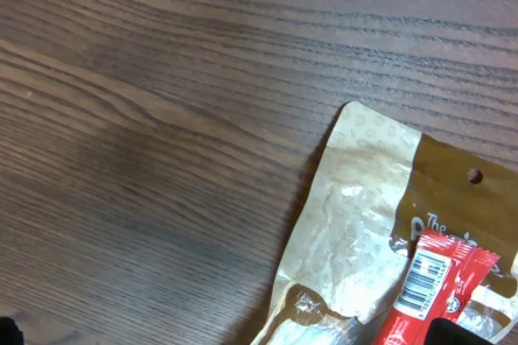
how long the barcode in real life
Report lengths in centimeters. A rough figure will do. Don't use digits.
Three centimetres.
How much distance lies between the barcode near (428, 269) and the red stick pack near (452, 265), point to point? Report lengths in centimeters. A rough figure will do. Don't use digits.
One centimetre.
